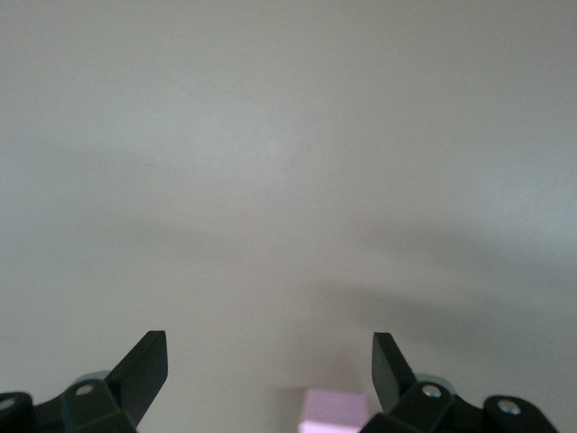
(1) Checking: how far is the pink block located at (331, 410) from my camera right now? (Unit: centimeters)
Solution: 35.9 cm
(2) Looking at this frame, should the TCP go left to align with the pink block located at (331, 410)?
Solution: nope
(3) Is moving up or moving down in the wrist cam view what aims the gripper at the pink block located at (331, 410)?
Solution: down
